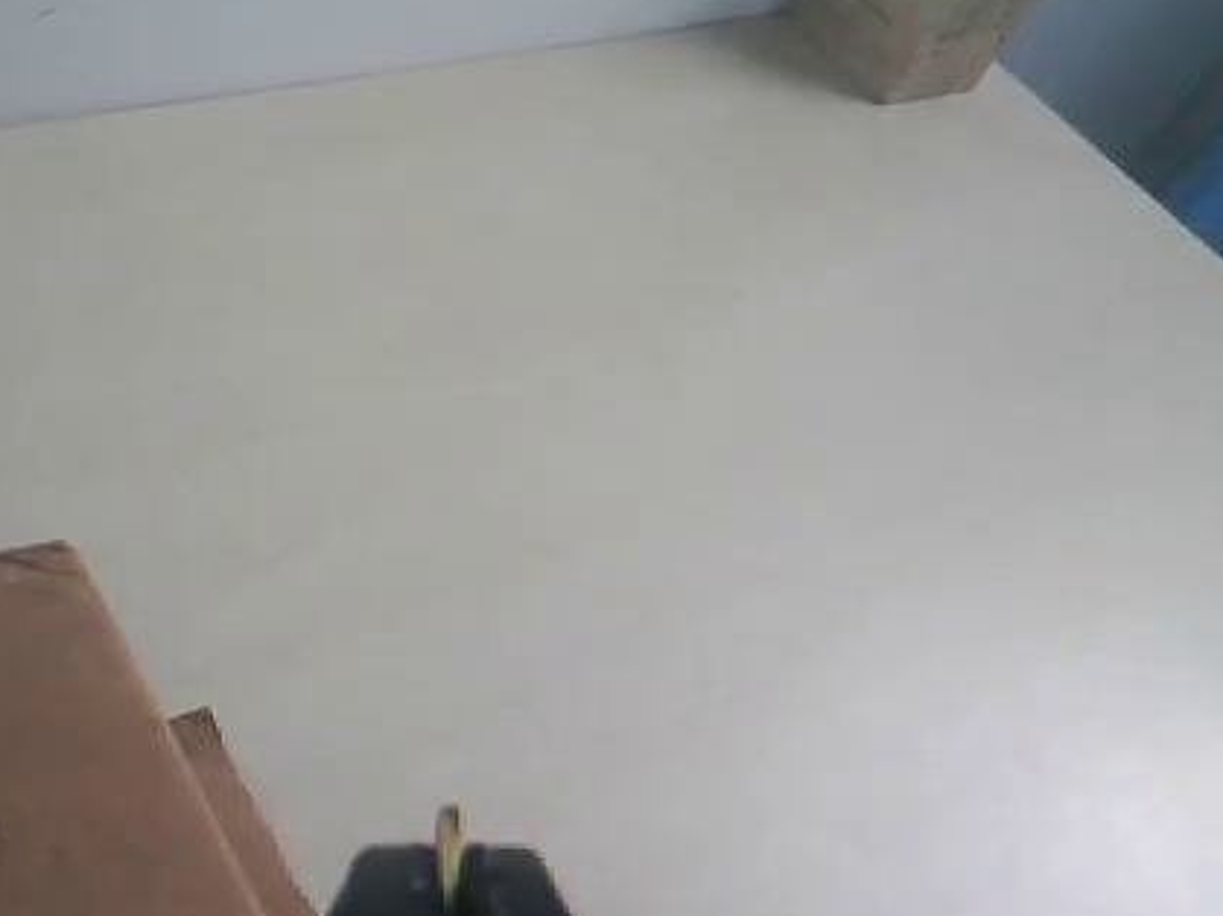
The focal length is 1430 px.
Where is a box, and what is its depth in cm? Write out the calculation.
Position in the image: (915, 13)
Opposite edges: (792, 17), (1023, 17)
Apparent span = 1023 - 792 = 231 px
Actual span ~ 10.9 cm
Distance from the camera = focal length * actual span / apparent span = 1430 * 10.9 / 231 = 67.5 cm
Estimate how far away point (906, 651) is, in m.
0.49
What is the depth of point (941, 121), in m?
0.73
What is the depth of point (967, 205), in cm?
69.1
